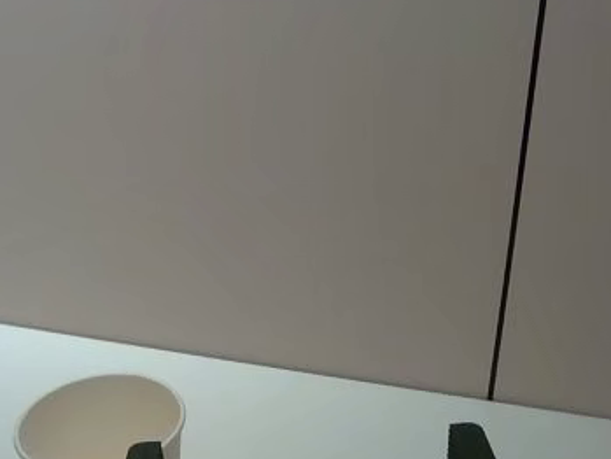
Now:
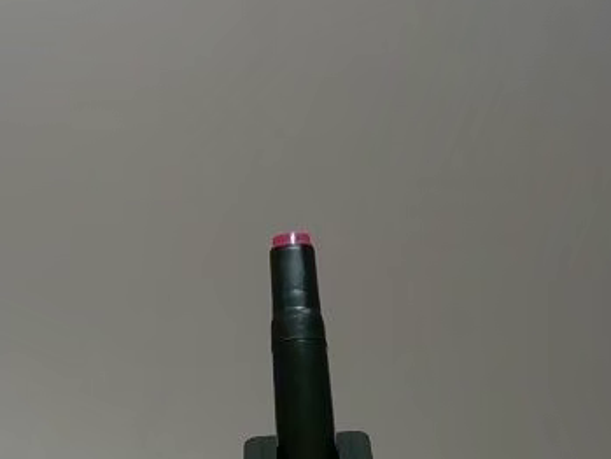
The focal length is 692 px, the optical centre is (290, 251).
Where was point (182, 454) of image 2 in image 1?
[104, 283]
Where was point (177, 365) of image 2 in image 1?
[89, 213]
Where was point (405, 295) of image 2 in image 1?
[257, 136]
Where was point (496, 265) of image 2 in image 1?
[320, 106]
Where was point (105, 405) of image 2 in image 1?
[35, 254]
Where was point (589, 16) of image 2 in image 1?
out of view
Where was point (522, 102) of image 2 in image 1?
out of view
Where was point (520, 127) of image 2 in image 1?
out of view
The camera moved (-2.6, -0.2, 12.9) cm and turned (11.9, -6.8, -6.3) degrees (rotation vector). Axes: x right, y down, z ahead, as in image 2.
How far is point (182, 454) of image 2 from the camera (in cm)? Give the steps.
Same point in image 1: (104, 283)
Lens distortion: small
With the camera's turn undone = (104, 283) rotated by (-11.9, 6.8, 6.3) degrees = (176, 411)
Parallax in y = 411 - 454 = -43 px
Pixels from centre = 411 - 251 = 160 px
Depth = (focal length * move down - pixels from centre * move ahead) / parallax = (692 * (-0.2) - 160 * 12.9) / (-43) = (-138.4 - 2064) / (-43) = -2202.4 / (-43) = 51.2 cm
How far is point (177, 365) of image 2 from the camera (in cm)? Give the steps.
Same point in image 1: (89, 213)
Lens distortion: small
With the camera's turn undone = (89, 213) rotated by (-11.9, 6.8, 6.3) degrees = (172, 339)
Parallax in y = 339 - 365 = -26 px
Pixels from centre = 339 - 251 = 88 px
Depth = (focal length * move down - pixels from centre * move ahead) / parallax = (692 * (-0.2) - 88 * 12.9) / (-26) = (-138.4 - 1135.2) / (-26) = -1273.6 / (-26) = 49.0 cm
